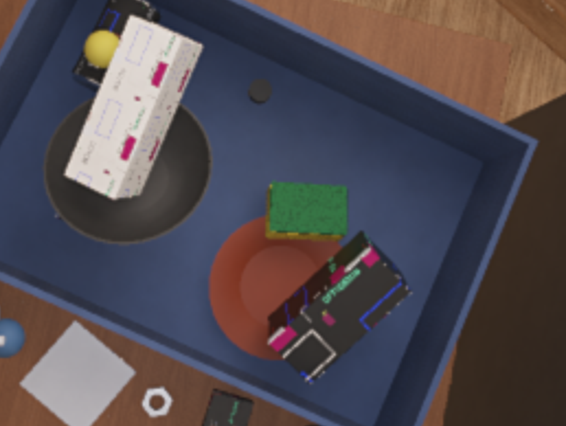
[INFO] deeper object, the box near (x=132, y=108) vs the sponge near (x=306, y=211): The sponge.
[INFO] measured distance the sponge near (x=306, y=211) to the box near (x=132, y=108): 27.8 centimetres.
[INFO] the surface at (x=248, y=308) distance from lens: 117.2 centimetres.
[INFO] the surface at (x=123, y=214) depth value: 104.4 centimetres.
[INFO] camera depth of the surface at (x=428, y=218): 121.0 centimetres.
